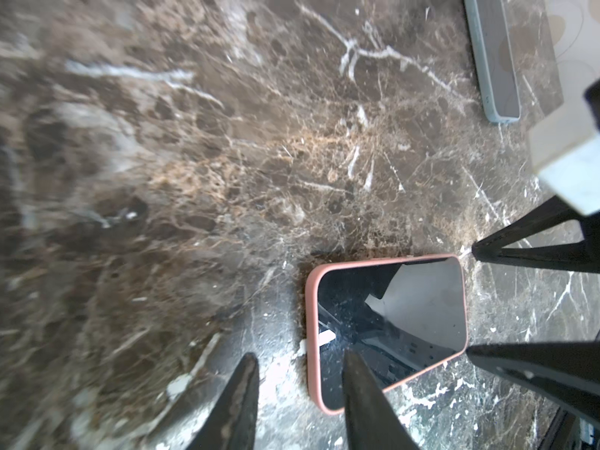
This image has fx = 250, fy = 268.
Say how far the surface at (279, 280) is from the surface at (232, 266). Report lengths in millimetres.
27 millimeters
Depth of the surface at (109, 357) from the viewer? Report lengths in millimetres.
97 millimeters
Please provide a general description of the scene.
A rectangular object with a pink rim and a glossy black face lies on a brown, marble-patterned surface with pale veins. A narrow light blue object with a rounded end is partly visible near the top right. Dark gripper fingers extend into view from the right and bottom edges.
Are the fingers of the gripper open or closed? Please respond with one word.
Open
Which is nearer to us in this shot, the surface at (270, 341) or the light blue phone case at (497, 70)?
the surface at (270, 341)
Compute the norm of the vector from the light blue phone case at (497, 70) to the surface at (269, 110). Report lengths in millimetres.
297 millimeters
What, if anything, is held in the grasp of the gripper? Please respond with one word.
Nothing
